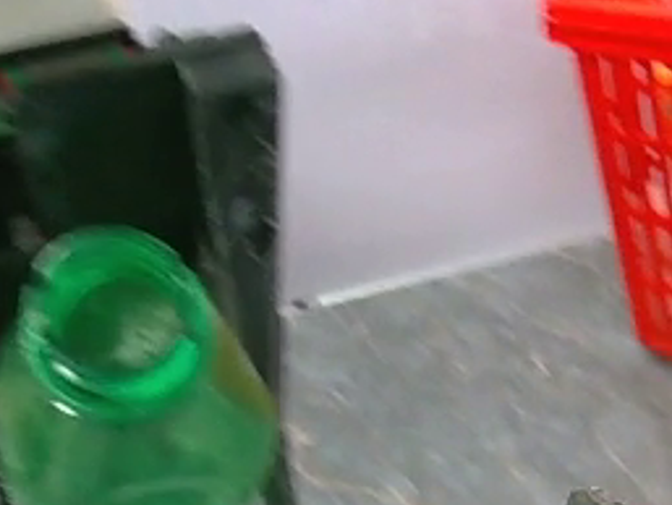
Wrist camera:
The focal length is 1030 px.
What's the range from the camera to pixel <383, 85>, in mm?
791
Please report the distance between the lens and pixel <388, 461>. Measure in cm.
62.6
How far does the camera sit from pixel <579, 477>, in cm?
58.3
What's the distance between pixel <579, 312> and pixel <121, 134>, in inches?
20.6
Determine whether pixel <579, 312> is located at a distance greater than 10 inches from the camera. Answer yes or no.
yes
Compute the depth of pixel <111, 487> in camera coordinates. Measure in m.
0.186
